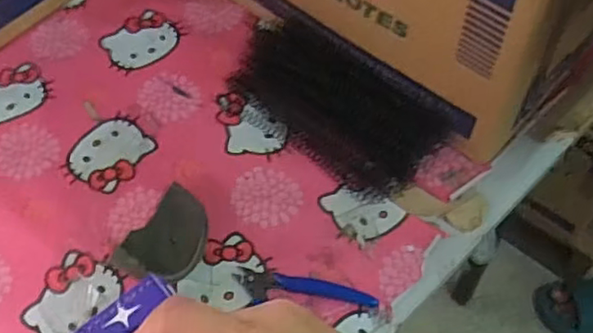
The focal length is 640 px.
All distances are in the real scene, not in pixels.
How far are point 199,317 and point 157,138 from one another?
0.391 meters

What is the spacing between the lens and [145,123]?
0.646 meters

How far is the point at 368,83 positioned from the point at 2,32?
0.403 m

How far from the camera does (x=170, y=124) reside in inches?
25.38

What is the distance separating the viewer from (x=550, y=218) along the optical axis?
1.182 metres

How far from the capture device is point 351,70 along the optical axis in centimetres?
62.6

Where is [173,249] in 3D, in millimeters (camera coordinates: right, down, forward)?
(-107, 72, 555)

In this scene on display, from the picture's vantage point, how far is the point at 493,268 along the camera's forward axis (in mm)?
1252

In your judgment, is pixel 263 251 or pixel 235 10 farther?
pixel 235 10

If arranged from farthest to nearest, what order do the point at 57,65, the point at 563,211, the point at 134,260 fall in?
the point at 563,211, the point at 57,65, the point at 134,260

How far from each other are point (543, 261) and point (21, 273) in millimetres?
998

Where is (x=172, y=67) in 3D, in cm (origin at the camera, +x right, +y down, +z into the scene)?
(-13.4, -10.6, 68.5)

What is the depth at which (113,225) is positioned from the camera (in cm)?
58.5

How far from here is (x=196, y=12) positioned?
725mm

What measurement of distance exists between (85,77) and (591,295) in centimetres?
98.3

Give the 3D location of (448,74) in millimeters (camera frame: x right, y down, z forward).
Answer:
(135, -82, 563)

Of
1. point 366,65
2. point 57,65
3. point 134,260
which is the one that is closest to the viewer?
point 134,260

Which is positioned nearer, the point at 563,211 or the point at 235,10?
the point at 235,10

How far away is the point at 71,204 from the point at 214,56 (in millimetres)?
219

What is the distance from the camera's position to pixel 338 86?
2.067 feet

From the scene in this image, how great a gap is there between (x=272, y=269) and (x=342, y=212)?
0.272ft

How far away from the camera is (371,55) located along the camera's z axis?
0.616 meters

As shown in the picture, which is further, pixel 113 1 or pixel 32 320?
pixel 113 1
